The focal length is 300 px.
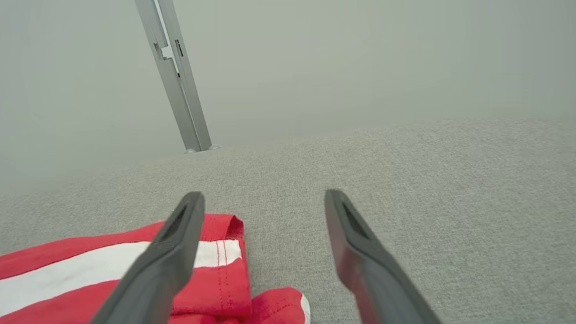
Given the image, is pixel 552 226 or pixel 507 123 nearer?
pixel 552 226

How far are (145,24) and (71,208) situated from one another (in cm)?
46.0

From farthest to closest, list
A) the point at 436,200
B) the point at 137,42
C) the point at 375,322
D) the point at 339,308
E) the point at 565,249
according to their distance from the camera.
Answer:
1. the point at 137,42
2. the point at 436,200
3. the point at 565,249
4. the point at 339,308
5. the point at 375,322

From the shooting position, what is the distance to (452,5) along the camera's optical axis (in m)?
0.660

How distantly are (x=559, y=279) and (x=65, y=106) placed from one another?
0.911 m

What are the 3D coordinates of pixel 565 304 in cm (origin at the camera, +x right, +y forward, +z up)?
(17.0, 19.5, -8.7)

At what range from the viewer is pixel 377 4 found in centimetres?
64.9

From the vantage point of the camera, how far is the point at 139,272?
0.069m

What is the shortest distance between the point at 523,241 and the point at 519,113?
0.288 m

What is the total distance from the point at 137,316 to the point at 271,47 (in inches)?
26.56

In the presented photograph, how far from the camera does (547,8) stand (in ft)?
2.214

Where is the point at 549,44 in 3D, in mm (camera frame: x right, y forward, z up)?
(562, 709, 252)

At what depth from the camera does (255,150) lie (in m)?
0.433

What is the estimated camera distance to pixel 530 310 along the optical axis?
7.61 inches

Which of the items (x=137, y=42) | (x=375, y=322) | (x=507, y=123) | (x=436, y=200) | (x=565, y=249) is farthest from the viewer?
(x=137, y=42)

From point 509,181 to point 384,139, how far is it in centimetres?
14.3

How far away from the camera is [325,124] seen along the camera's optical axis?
76.2 centimetres

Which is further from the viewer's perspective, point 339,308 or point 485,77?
point 485,77

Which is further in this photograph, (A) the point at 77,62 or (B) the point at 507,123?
(A) the point at 77,62

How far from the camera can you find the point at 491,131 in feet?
1.312

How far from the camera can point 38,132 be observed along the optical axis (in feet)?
2.403

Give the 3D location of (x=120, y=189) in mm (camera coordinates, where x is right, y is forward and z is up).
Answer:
(-216, 371, -36)

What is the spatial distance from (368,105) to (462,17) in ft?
0.814
